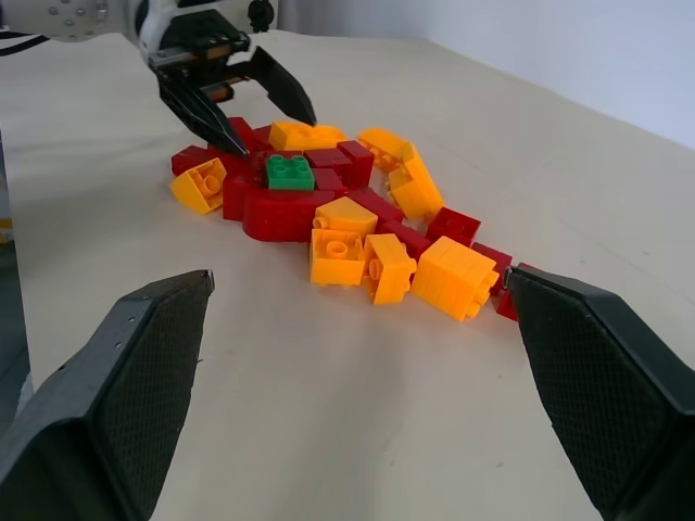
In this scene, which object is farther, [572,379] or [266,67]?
[266,67]

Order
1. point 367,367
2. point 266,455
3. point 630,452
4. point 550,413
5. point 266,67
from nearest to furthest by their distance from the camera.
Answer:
point 630,452
point 550,413
point 266,455
point 367,367
point 266,67

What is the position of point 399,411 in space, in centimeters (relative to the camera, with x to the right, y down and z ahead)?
(2.7, 7.2, 19.9)

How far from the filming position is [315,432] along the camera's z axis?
0.18m

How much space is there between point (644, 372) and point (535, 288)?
0.097ft

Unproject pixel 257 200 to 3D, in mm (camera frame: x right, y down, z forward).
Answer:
(-52, -36, 268)

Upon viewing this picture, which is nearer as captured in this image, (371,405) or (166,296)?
(166,296)

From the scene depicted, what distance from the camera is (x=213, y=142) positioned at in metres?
0.29

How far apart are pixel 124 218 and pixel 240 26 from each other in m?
0.17

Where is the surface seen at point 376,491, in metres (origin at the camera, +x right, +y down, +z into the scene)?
(0.014, 0.092, 0.169)

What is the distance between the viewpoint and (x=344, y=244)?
26.3 cm

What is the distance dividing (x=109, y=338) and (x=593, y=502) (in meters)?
0.08

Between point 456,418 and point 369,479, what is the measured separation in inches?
2.07

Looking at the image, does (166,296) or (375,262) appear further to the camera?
(375,262)

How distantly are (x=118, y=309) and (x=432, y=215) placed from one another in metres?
0.28

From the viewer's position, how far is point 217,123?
0.916 feet

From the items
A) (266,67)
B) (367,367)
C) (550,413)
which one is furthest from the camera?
(266,67)

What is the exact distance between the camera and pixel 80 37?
0.29m

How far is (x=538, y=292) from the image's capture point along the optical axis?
8.7cm

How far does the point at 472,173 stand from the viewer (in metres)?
0.41

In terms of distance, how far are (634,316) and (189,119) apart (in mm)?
292

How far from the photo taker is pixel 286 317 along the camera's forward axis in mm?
234

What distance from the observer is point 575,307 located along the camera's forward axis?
7.4 cm
